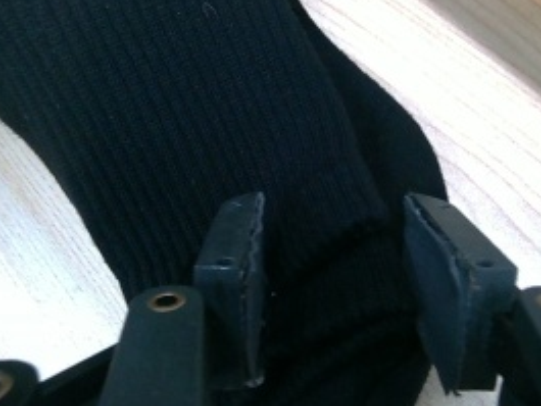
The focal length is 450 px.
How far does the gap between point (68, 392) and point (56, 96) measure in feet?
0.20

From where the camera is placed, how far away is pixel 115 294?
0.14 meters

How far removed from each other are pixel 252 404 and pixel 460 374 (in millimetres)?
46

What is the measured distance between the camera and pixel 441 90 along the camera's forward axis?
0.426ft

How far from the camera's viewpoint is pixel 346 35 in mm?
139

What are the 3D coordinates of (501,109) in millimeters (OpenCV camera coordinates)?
(68, -28, 126)

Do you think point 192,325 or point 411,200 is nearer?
point 192,325

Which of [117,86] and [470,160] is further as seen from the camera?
[470,160]

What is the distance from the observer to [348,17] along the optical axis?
140 millimetres

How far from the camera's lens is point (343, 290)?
9.2cm

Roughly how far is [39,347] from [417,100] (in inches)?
5.31

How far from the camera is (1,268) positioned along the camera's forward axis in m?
0.14

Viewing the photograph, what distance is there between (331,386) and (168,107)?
0.07m

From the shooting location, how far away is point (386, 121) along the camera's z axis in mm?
110

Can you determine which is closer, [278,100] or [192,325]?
[192,325]

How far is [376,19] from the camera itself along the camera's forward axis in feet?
0.45

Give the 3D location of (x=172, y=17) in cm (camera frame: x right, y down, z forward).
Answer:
(-2.1, -4.0, 9.6)

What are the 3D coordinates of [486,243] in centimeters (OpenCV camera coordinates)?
(3.6, 0.7, 7.2)

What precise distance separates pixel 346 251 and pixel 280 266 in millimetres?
14

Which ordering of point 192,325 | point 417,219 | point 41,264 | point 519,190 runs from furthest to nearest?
point 41,264
point 519,190
point 417,219
point 192,325

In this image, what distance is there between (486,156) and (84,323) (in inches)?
5.03

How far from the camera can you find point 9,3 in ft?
0.30

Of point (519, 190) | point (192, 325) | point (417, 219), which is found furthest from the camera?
point (519, 190)
